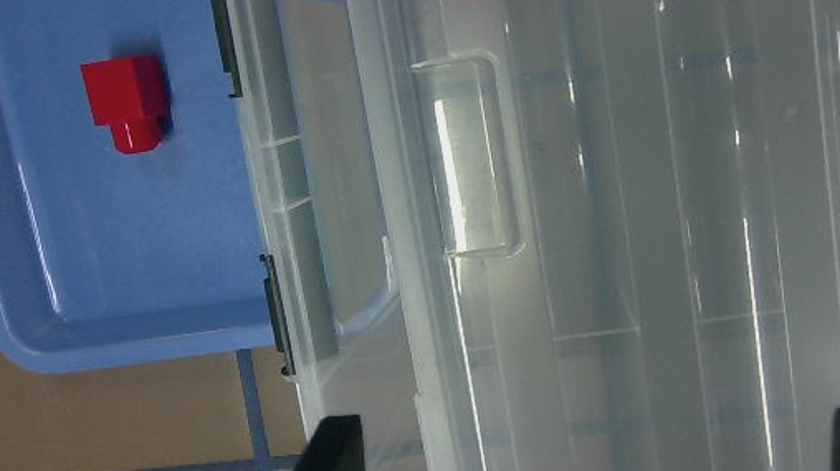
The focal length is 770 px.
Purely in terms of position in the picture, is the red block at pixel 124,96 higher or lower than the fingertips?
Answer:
Higher.
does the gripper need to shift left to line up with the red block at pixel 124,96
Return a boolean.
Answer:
True
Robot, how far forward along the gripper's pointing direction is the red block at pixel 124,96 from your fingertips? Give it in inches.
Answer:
Approximately 11.4 inches.
